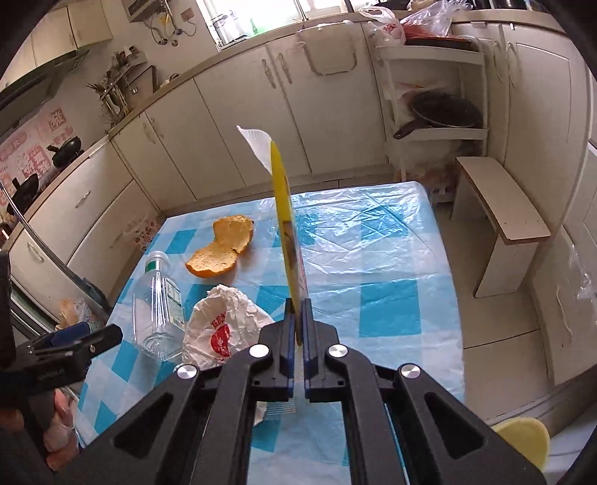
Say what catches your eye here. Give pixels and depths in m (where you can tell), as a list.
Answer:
- yellow snack wrapper (286, 224): 0.098 m
- bottle (160, 299): 0.212 m
- small stool (501, 224)

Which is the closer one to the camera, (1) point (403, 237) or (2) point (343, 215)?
(1) point (403, 237)

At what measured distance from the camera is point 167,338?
0.198m

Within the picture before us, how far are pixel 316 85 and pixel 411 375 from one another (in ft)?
3.118

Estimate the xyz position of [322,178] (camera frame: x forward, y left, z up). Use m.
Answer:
(1.075, -0.114, 0.308)

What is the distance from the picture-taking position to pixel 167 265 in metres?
0.308

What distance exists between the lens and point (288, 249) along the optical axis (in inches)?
3.91

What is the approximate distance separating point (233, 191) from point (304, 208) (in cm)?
99.8

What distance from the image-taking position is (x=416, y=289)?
19.0 centimetres

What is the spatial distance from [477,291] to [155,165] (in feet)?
5.265

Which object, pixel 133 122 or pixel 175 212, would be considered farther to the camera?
pixel 175 212

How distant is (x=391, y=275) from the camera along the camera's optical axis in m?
0.209

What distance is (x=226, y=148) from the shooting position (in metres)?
1.024

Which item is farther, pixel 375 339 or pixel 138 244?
pixel 138 244

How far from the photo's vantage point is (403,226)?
24.6 cm

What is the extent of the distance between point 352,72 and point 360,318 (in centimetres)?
87.5

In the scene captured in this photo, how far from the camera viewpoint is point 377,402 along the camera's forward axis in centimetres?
5.0

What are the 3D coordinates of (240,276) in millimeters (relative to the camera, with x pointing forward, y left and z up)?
(271, 70, -41)
